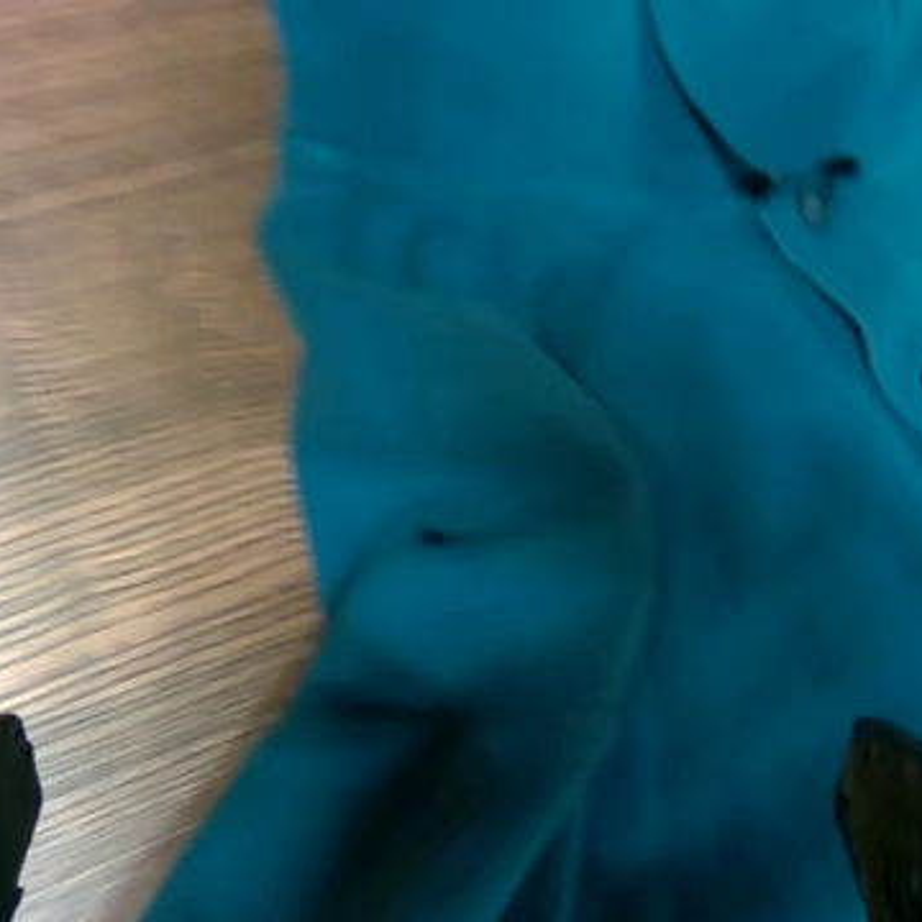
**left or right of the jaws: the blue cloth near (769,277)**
right

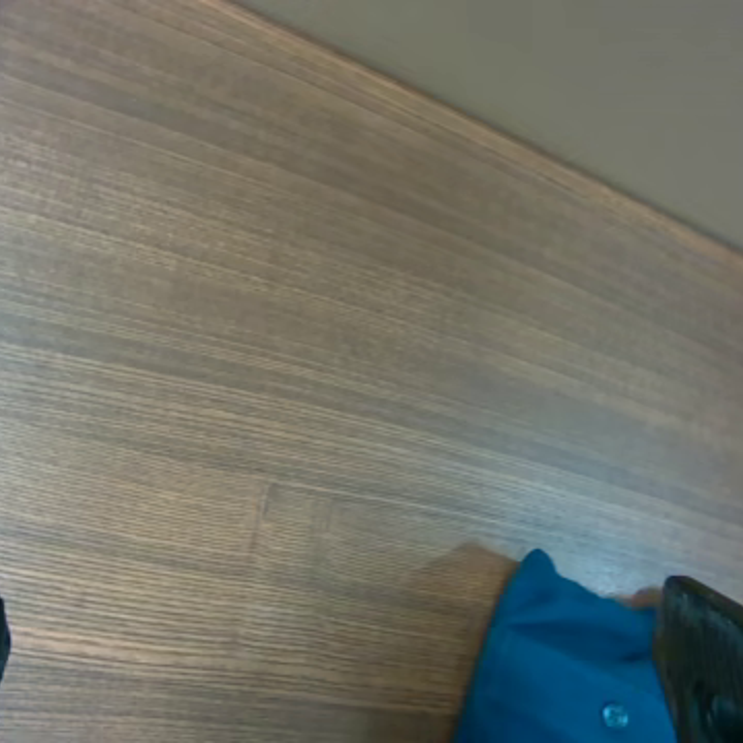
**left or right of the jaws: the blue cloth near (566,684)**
right

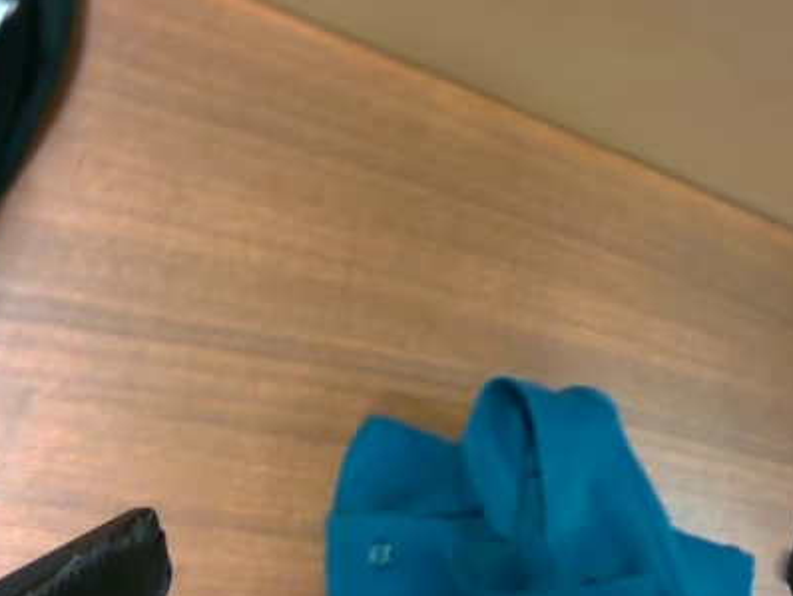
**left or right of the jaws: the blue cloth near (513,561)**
right

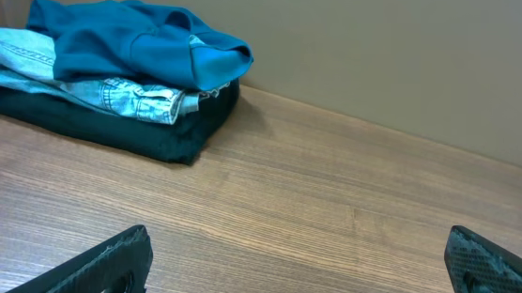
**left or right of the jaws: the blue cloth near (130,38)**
left

